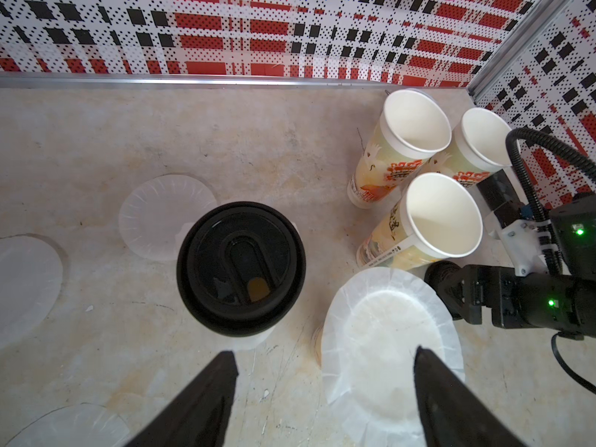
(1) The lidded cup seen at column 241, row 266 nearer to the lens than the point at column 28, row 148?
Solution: yes
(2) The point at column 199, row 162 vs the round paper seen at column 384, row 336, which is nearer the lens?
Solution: round paper seen at column 384, row 336
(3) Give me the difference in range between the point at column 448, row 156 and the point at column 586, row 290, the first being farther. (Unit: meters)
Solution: 0.116
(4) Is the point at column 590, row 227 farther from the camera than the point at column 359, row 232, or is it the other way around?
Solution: point at column 359, row 232
